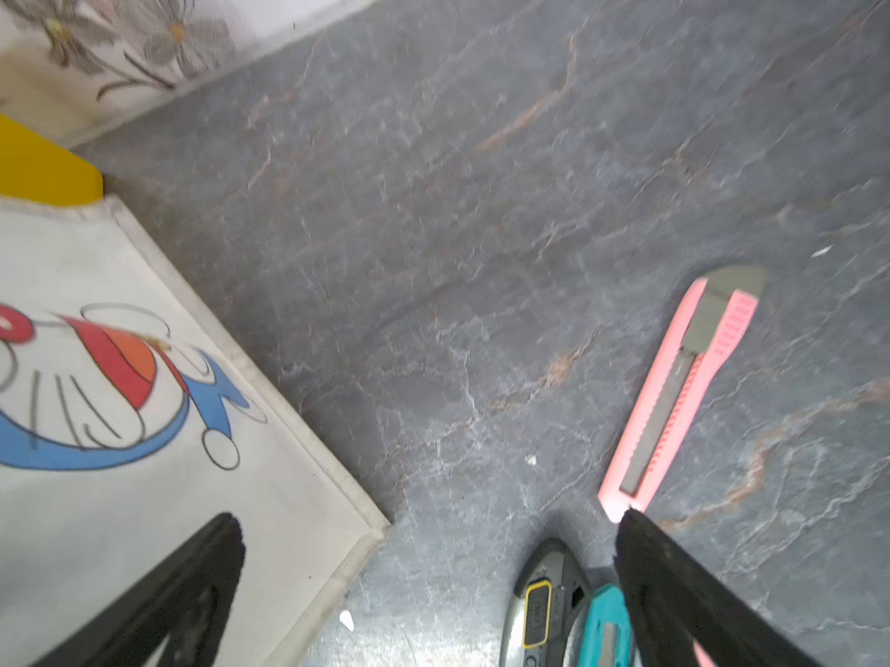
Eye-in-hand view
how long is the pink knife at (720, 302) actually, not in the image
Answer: approx. 161 millimetres
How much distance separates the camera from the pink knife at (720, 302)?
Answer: approx. 217 millimetres
